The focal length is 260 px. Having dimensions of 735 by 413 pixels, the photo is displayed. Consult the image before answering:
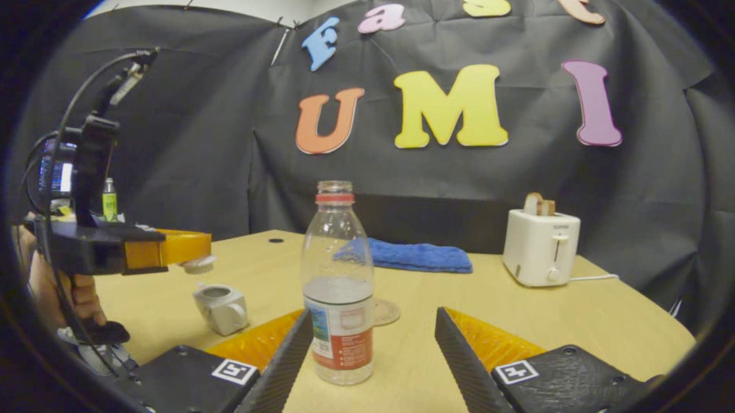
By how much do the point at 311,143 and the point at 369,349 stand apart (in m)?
0.88

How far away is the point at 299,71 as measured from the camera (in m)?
1.03

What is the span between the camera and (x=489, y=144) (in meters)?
0.61

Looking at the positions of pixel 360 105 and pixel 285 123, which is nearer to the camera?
pixel 360 105

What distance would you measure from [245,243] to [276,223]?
300mm

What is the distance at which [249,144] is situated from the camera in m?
1.10

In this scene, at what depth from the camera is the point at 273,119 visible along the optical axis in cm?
105.3

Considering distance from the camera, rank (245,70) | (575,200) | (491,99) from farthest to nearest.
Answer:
1. (245,70)
2. (491,99)
3. (575,200)

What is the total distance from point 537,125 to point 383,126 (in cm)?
48.3

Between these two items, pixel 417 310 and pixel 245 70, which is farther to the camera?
pixel 245 70

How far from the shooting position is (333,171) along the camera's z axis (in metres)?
0.87

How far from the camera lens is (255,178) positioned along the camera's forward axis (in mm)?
1097

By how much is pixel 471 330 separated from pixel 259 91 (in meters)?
1.42

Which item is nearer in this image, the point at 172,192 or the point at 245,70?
the point at 172,192

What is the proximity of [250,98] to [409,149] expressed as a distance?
3.050ft

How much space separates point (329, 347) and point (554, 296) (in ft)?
1.38

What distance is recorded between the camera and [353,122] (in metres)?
0.84

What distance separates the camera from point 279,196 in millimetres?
1026

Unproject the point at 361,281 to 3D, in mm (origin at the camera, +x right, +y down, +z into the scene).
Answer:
(-5, 63, 176)

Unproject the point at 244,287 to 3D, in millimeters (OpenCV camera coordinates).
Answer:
(-237, 177, 410)

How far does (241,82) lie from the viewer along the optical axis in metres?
1.02

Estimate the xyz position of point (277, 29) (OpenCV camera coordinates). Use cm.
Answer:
(-60.0, -128.6, 112.4)

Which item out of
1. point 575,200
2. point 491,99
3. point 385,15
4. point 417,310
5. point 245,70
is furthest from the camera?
point 245,70
